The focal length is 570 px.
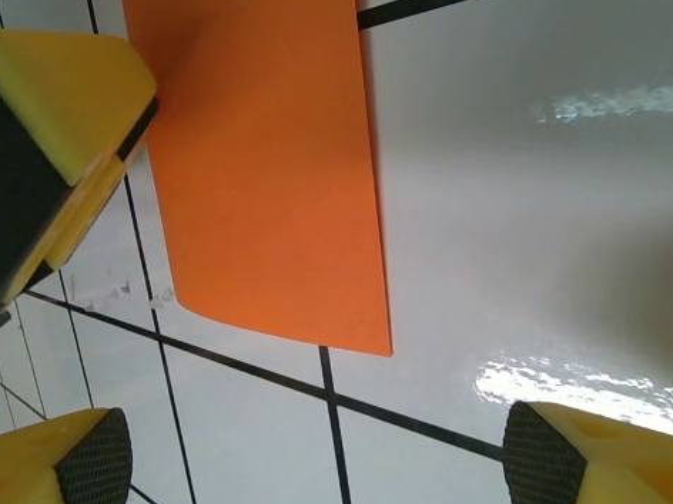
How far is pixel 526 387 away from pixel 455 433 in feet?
0.083

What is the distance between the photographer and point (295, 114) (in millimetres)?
146

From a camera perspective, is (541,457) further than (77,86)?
No

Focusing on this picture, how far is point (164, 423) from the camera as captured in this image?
0.840 feet

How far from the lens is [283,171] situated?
15.5cm

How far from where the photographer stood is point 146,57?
186 millimetres

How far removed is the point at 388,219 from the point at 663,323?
6.0cm

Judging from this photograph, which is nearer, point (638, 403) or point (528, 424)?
point (528, 424)

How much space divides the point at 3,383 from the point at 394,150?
0.470 m

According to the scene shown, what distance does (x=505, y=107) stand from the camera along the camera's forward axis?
10.8 centimetres

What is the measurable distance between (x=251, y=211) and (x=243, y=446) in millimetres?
95

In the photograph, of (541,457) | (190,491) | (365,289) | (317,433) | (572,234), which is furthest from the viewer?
(190,491)

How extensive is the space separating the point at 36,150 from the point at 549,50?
0.321 ft

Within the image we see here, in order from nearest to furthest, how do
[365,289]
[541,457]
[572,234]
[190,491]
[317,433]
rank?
[541,457] < [572,234] < [365,289] < [317,433] < [190,491]

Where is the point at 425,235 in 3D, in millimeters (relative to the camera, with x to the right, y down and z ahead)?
(20, -4, 129)

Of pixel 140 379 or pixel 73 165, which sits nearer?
pixel 73 165

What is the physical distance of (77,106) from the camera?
0.369 feet

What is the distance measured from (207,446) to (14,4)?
221 mm

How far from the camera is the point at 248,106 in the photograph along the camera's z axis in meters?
0.157

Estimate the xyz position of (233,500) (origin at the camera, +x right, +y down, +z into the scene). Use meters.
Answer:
(-0.042, 0.100, 0.229)

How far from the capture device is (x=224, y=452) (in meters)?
0.223

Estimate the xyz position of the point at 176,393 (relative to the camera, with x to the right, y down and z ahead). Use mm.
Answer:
(-69, 60, 239)

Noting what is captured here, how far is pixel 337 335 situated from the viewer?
159mm
